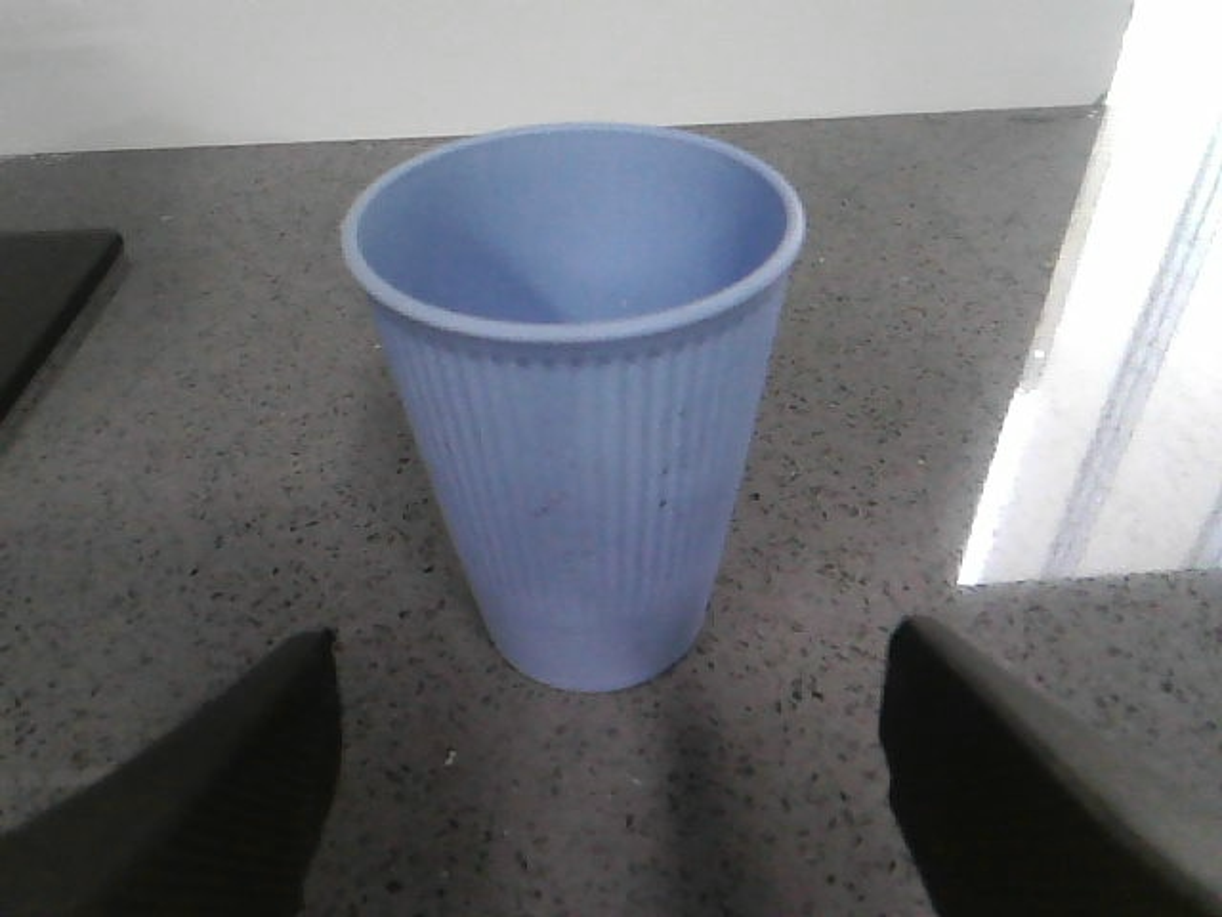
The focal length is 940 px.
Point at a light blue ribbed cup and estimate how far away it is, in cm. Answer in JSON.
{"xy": [575, 281], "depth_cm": 21.8}
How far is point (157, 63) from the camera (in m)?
0.443
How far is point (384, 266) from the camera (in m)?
0.176
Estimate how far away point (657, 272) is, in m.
0.211
